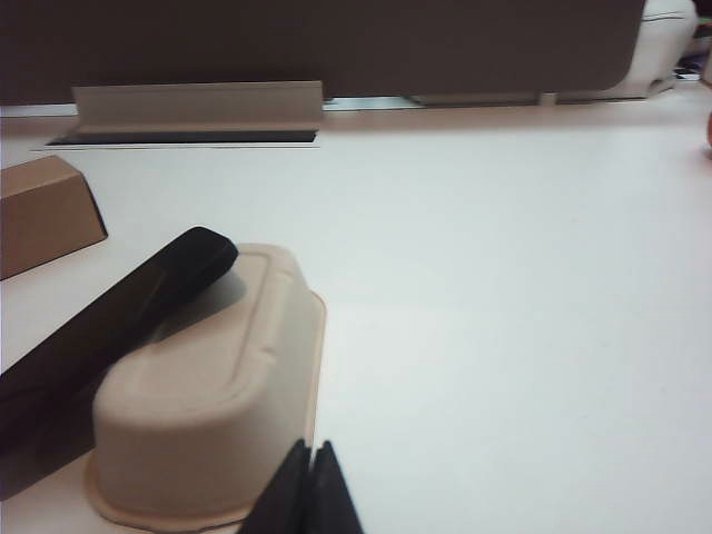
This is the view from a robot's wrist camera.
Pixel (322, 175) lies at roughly 56.5 cm from the camera.
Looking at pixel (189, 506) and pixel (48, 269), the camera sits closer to pixel (189, 506).
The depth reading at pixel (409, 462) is 25.1 cm.
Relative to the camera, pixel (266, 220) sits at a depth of 47.7 cm.
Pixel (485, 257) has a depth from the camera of 40.6 cm.
